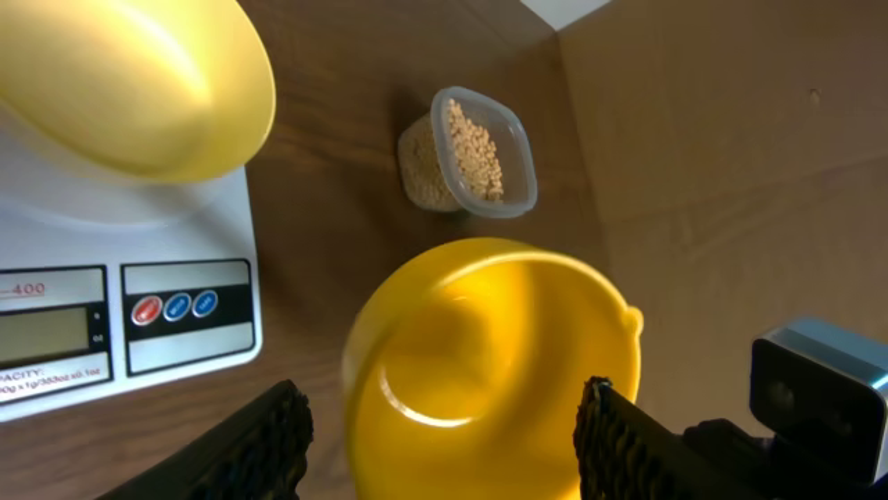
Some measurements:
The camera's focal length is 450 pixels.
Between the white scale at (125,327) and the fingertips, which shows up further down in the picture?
the fingertips
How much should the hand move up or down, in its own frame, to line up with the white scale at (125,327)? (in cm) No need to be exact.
down 6
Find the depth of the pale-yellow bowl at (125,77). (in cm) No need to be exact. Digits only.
22
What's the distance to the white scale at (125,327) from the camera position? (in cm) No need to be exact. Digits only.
22
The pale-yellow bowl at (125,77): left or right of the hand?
left
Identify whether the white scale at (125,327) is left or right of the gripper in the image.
left
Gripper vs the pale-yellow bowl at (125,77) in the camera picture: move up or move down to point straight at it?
up
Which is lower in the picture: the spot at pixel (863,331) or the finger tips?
the finger tips
